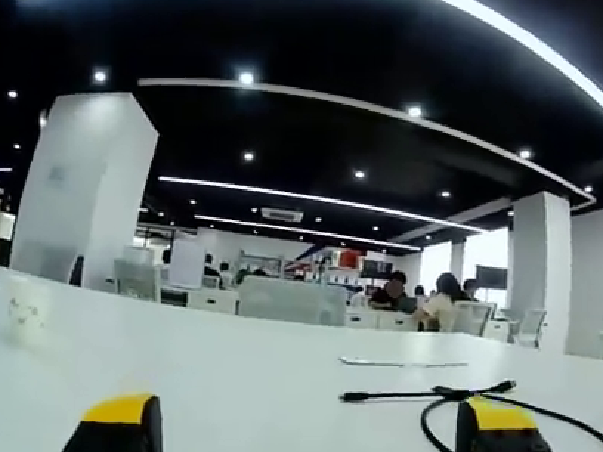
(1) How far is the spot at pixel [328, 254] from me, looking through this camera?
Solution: Maybe 563 cm.
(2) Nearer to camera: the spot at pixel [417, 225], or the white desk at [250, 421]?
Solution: Closer: the white desk at [250, 421]
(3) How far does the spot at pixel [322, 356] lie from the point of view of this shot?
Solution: It's roughly 59 cm from the lens.
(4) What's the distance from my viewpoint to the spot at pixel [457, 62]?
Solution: I'd estimate 227 cm.
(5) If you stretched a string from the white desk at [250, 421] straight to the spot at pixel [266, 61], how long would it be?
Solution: It's about 302 cm.
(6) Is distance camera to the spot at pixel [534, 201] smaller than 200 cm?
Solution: nope
